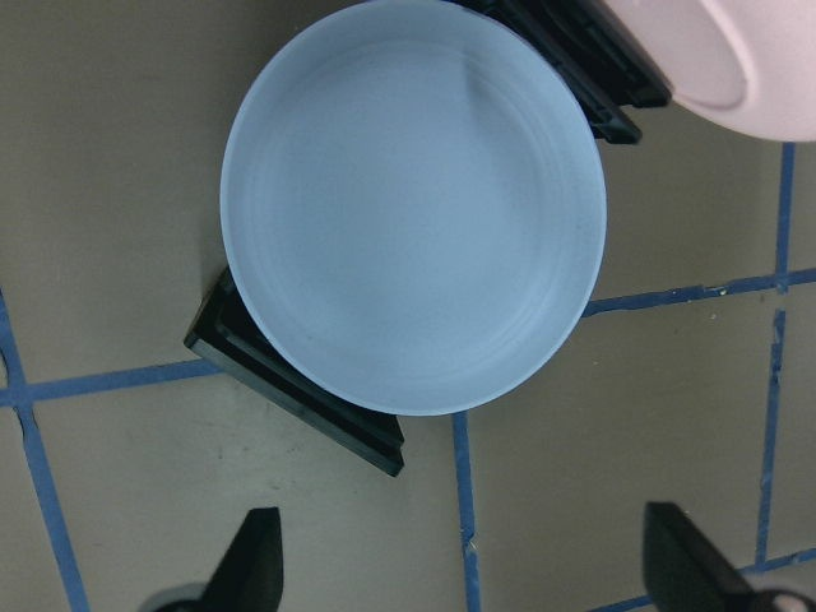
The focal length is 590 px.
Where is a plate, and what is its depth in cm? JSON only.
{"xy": [415, 196], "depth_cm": 31.7}
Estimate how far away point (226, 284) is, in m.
0.307
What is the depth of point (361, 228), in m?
0.312
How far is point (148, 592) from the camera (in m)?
0.356
